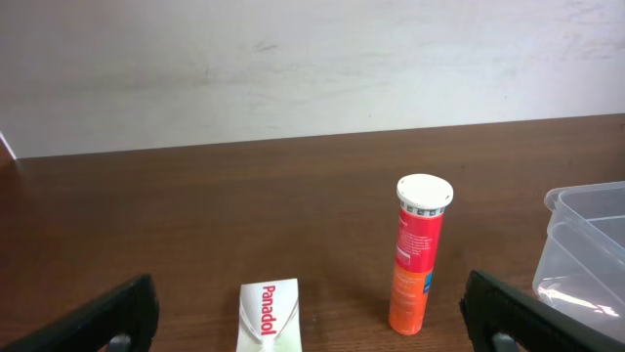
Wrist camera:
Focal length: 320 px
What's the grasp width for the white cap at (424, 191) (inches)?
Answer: 1.4
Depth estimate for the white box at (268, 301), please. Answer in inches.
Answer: 10.2
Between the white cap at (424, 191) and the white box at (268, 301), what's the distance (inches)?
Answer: 6.0
